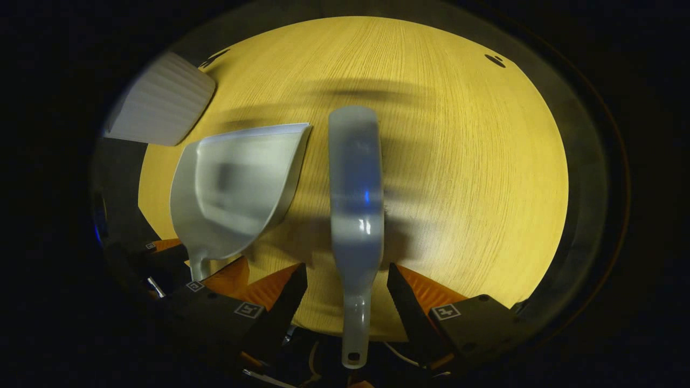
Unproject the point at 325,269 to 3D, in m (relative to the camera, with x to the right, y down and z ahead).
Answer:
(-0.019, 0.076, 0.151)

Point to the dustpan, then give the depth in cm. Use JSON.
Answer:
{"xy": [237, 184], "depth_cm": 16.6}

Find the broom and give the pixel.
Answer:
(356, 194)

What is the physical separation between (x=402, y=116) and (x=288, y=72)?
153mm

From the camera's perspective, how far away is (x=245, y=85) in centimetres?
16.0

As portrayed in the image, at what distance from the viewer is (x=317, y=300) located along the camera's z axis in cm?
15.3

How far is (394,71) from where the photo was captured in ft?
0.424

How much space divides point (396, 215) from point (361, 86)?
144 mm

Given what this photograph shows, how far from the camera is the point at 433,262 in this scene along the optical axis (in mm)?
131

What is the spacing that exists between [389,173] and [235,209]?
0.554 ft

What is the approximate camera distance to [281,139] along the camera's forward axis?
156 mm

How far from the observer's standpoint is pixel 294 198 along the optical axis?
15.6 centimetres

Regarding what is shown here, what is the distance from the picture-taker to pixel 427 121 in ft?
0.425

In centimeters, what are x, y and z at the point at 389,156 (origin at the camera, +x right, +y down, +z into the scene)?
(3.6, -4.0, 13.8)

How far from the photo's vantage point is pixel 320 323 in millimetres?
154

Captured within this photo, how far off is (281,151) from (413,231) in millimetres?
148
